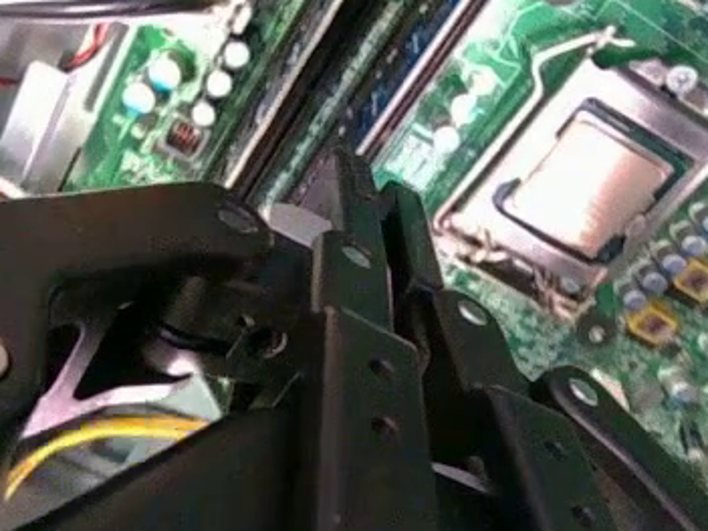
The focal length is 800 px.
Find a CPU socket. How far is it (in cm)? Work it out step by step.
Location: (581, 178)
Endpoints: (494, 274), (681, 73)
Span in pixels = √((681 − 494)² + (274 − 73)²) = 275 px
Physical span ≈ 7.0 cm
Depth = focal length × physical span ÷ span in pixels = 800 × 7.0 ÷ 275 = 20.4 cm
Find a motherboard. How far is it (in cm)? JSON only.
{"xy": [650, 65], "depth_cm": 18.9}
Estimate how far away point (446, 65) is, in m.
0.195
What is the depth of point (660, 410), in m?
0.255
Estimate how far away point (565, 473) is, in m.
0.092
